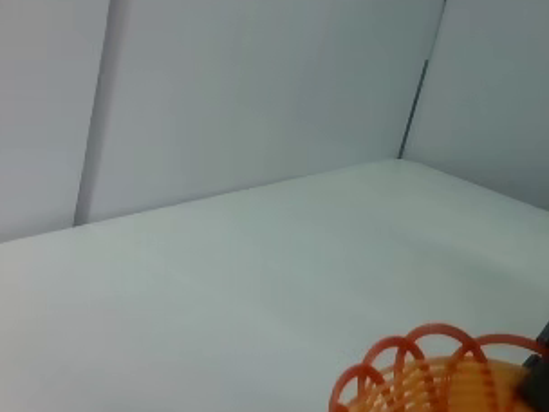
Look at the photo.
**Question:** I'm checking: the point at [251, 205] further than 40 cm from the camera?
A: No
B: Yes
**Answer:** B: Yes

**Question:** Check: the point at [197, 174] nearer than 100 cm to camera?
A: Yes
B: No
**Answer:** A: Yes

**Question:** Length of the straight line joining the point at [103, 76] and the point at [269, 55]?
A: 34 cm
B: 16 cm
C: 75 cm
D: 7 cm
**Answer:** B: 16 cm

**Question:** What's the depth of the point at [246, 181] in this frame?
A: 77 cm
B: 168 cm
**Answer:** A: 77 cm

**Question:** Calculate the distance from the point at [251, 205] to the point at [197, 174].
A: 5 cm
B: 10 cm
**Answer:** A: 5 cm

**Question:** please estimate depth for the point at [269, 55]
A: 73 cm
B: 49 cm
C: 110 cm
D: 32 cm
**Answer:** A: 73 cm

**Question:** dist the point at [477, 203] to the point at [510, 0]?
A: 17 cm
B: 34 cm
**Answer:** A: 17 cm

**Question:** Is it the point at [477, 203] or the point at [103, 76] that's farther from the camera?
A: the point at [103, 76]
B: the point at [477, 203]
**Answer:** B: the point at [477, 203]

